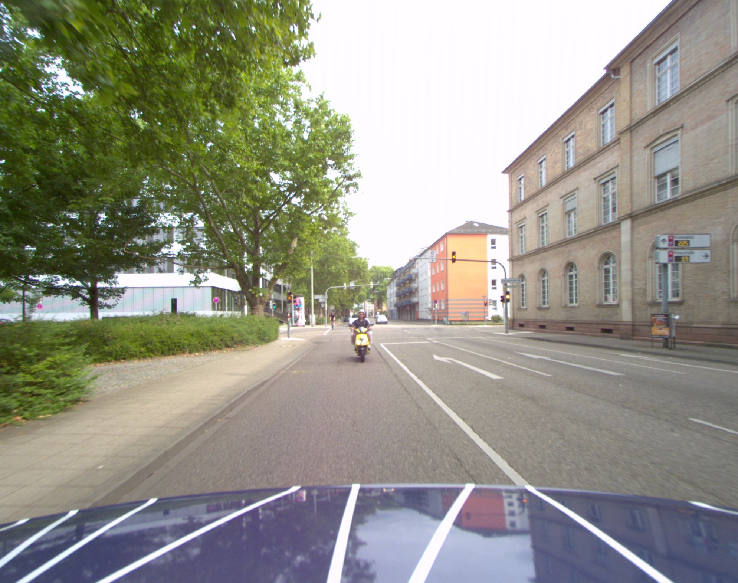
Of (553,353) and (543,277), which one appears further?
(543,277)

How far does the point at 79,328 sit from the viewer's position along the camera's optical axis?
12871mm

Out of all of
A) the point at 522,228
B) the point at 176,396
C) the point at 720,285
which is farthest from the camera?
the point at 522,228

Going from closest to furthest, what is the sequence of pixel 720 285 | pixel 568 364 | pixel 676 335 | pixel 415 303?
pixel 568 364, pixel 720 285, pixel 676 335, pixel 415 303

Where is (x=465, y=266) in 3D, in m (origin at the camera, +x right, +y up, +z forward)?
(12.85, 3.20, 46.12)

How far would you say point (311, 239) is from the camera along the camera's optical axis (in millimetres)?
19768

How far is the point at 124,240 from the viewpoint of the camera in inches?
845

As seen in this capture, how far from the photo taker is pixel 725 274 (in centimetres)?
1254

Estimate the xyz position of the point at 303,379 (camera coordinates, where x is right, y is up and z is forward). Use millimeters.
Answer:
(-1737, -2314, 8679)

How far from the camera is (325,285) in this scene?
166 ft

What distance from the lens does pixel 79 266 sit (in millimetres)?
19530

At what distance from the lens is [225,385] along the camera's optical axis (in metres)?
7.67

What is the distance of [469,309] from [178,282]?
3773cm

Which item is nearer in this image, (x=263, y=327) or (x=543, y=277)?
(x=263, y=327)

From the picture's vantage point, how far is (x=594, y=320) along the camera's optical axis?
19408mm

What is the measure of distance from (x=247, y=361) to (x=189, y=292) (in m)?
35.1

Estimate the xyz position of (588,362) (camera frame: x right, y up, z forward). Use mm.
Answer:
(6682, -2190, 10463)

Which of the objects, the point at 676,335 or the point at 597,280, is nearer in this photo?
the point at 676,335

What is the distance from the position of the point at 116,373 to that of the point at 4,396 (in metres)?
5.88

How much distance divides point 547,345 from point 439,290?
109ft

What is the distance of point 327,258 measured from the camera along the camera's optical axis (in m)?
50.4

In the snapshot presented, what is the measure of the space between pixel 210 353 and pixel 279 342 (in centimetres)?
620

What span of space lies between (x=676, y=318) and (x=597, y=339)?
15.0 ft
